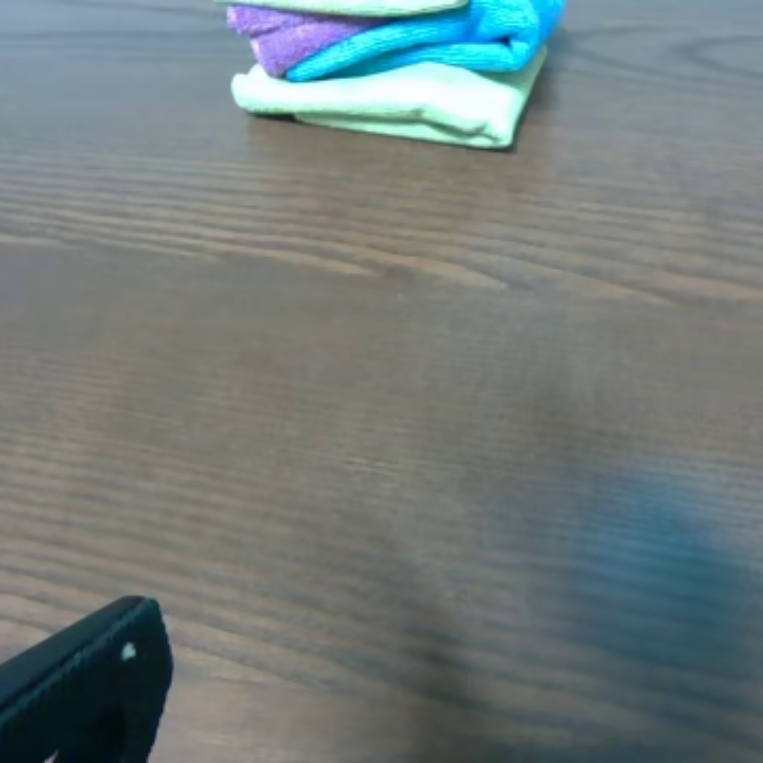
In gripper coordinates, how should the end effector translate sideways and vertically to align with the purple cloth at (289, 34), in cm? 9.9cm left; 7.8cm up.
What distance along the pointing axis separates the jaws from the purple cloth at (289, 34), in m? 0.343m.
